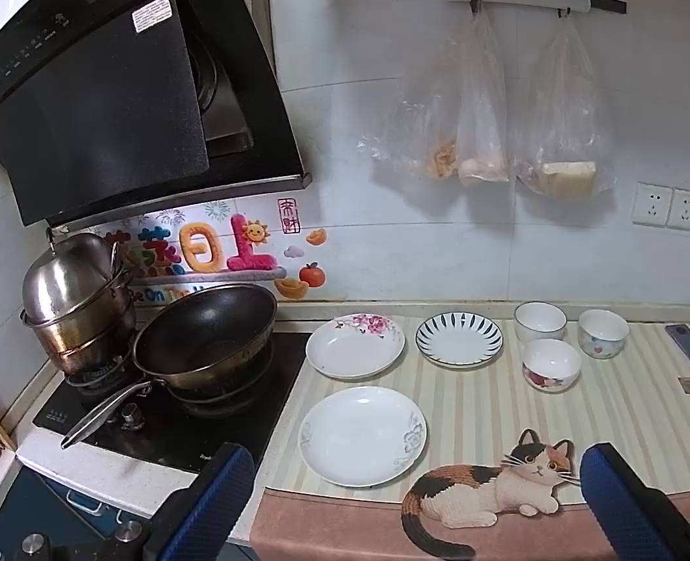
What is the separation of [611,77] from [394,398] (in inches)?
26.98

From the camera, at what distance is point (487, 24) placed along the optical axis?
52.3cm

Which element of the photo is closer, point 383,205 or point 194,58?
point 194,58

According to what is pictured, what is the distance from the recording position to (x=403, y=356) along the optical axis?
2.459 ft

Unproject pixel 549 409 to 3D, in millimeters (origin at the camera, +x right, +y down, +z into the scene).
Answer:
(335, 210, 574)

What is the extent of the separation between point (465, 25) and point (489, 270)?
47.8cm

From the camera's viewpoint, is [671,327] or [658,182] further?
[671,327]

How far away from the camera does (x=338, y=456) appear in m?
0.568

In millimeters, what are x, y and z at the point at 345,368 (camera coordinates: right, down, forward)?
(0, 164, 744)

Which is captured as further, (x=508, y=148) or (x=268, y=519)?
(x=508, y=148)

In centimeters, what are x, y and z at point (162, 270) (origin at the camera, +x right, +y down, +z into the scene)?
(-45.7, -3.6, 93.2)

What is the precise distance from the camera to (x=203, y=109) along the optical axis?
0.613m

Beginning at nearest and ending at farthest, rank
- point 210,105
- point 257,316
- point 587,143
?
point 587,143 < point 210,105 < point 257,316

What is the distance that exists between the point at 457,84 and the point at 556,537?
671 millimetres

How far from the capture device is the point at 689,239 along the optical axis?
614 mm

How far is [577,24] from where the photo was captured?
0.492 meters

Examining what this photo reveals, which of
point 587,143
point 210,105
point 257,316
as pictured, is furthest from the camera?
point 257,316

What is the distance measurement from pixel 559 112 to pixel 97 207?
0.907 m

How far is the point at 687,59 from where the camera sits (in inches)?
17.56

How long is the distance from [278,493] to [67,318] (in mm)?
533

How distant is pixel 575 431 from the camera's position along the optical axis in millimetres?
525

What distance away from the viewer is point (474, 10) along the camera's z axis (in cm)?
50.9

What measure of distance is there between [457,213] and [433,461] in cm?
44.7
